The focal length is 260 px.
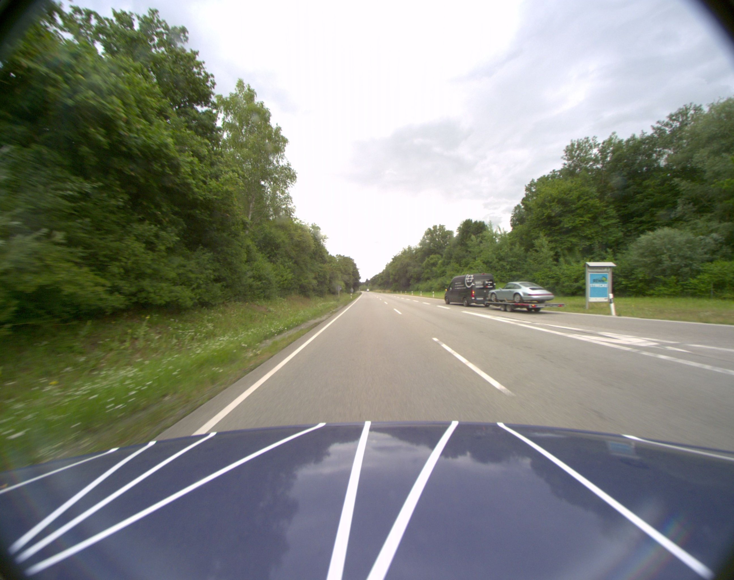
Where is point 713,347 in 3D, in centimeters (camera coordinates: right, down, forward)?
(846, 134, 632)

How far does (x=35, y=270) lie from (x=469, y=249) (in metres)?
59.9

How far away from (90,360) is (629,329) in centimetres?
1574

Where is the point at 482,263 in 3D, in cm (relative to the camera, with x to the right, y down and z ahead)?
(1981, -512, 4481)

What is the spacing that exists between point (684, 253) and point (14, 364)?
38191 mm

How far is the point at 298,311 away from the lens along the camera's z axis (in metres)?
18.2

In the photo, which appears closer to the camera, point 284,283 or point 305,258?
point 284,283

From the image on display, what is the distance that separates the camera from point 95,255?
674cm

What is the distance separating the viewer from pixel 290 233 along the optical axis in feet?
80.3

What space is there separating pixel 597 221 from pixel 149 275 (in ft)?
155

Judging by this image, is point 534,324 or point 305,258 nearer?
point 534,324

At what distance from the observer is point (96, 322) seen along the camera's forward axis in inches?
281

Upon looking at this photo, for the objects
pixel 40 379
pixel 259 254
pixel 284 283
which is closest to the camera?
pixel 40 379

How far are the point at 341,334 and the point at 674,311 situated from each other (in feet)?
64.4

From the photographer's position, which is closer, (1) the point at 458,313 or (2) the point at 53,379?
(2) the point at 53,379

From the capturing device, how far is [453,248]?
60.0 metres

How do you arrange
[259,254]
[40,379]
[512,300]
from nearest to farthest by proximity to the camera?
[40,379] → [512,300] → [259,254]

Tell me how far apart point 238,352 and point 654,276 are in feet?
111

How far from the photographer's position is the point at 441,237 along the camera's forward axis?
77546 mm

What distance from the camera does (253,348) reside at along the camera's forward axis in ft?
25.3

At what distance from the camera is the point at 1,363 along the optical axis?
15.6ft

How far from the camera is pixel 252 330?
11.3 m

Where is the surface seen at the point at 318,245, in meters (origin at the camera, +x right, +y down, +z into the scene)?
(-6.64, -6.32, 34.13)
